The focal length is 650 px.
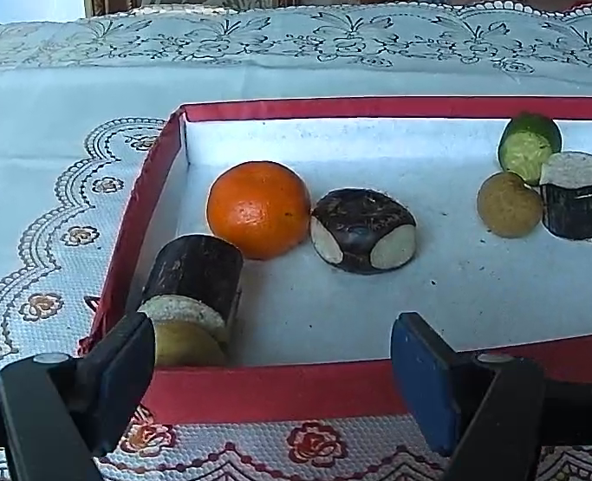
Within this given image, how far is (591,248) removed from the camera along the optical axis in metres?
0.28

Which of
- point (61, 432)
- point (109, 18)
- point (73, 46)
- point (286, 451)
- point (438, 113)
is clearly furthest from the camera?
point (109, 18)

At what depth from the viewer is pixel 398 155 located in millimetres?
351

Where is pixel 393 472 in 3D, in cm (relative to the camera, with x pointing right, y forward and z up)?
(3.0, 18.5, -7.0)

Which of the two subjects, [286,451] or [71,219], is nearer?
[286,451]

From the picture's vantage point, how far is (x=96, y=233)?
292 mm

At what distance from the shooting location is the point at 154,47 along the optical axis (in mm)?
548

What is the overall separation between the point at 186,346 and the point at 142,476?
4.3 cm

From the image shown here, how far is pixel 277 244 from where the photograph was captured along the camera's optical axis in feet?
0.87

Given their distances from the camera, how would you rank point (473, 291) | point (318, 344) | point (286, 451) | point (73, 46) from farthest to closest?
point (73, 46)
point (473, 291)
point (318, 344)
point (286, 451)

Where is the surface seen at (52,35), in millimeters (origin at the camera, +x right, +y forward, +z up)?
(-242, 587, 199)

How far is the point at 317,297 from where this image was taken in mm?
255

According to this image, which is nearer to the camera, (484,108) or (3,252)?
(3,252)

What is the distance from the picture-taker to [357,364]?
181 millimetres

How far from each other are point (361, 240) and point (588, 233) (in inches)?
4.35

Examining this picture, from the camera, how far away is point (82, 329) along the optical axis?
0.24 metres

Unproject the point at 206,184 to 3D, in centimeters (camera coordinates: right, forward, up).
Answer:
(-4.6, 32.9, 2.9)

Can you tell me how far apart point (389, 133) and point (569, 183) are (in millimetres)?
110

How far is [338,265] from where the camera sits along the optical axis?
264 mm

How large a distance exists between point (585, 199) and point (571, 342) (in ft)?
0.35

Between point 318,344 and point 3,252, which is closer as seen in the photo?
point 318,344

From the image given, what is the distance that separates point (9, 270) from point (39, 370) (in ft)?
0.62

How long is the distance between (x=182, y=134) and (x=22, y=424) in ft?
0.88
